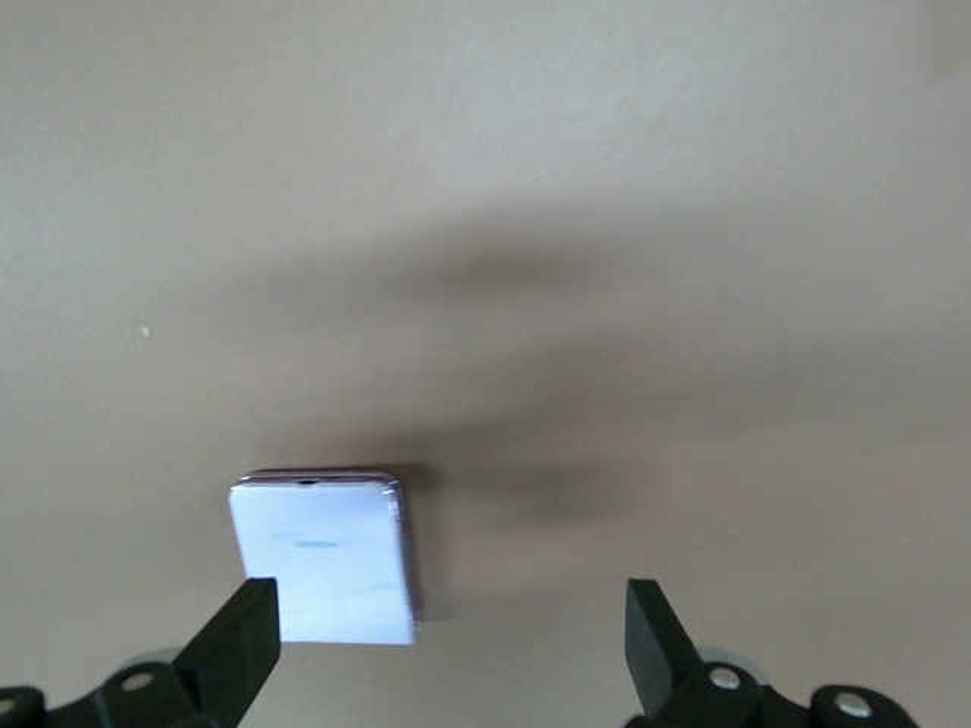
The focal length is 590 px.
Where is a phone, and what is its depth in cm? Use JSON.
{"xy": [325, 531], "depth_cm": 25.4}
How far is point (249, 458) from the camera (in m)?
0.264
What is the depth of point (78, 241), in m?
0.236
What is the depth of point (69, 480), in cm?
27.1
